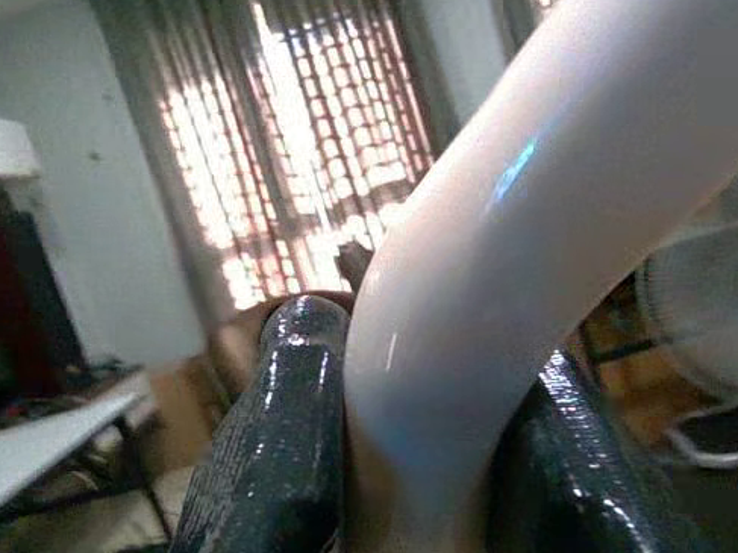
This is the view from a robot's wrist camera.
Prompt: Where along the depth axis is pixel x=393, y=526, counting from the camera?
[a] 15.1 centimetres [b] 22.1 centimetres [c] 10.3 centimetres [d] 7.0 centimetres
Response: d

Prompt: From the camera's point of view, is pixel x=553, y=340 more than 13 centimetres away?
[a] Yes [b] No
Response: b

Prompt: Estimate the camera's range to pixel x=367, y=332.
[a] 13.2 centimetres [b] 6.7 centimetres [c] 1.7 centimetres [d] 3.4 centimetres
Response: b

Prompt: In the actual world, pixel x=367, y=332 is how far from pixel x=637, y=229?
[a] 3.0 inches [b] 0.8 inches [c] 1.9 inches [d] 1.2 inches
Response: d

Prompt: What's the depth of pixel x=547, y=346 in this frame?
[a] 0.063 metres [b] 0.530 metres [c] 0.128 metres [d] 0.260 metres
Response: a

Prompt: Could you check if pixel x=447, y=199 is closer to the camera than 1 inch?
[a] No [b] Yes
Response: a

